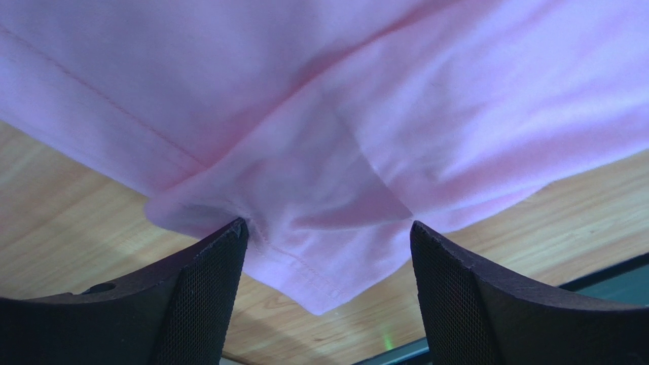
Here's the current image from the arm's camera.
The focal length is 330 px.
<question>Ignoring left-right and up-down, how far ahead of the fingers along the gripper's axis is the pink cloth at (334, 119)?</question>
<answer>Around 15 mm forward.</answer>
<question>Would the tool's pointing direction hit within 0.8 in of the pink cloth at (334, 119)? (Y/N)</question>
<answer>N</answer>
